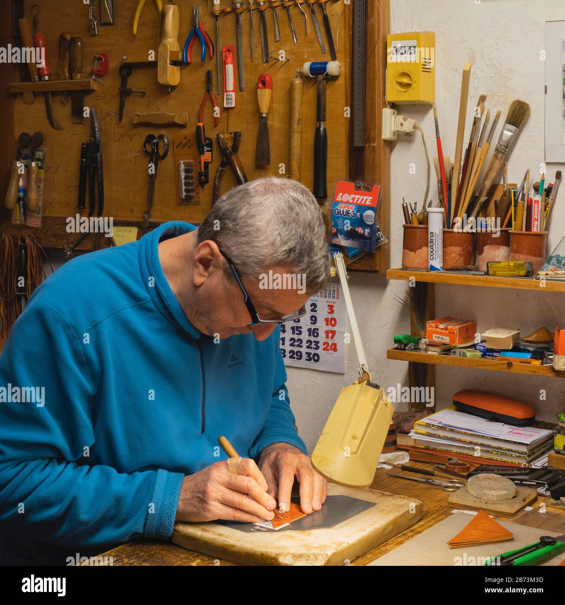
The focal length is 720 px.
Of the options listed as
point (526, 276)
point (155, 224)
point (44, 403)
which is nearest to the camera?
point (44, 403)

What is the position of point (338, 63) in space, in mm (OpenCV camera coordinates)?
(187, -798, 2416)

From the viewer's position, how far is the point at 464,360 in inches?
82.4

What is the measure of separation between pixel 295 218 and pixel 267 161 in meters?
1.30

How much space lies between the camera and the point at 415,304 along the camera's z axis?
238 centimetres

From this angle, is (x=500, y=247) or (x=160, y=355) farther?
(x=500, y=247)

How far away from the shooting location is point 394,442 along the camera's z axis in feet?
6.99

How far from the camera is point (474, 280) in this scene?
6.74 feet

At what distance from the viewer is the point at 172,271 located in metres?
1.52

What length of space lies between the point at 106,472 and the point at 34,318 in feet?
1.10

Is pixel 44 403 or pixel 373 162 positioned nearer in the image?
pixel 44 403

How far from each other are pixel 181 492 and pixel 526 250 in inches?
47.2

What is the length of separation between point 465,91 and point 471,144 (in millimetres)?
153

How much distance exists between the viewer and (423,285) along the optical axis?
7.70 ft

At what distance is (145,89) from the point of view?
2.89 metres

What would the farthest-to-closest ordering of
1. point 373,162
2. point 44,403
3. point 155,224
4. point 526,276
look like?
point 155,224, point 373,162, point 526,276, point 44,403

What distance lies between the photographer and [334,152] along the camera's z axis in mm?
2492

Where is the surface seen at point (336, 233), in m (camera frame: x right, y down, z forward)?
(0.18, -0.23, 2.45)

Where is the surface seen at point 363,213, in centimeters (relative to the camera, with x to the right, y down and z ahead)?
(27, -29, 237)

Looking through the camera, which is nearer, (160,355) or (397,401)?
(160,355)

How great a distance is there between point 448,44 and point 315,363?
3.87ft

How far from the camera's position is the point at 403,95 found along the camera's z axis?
2.28m
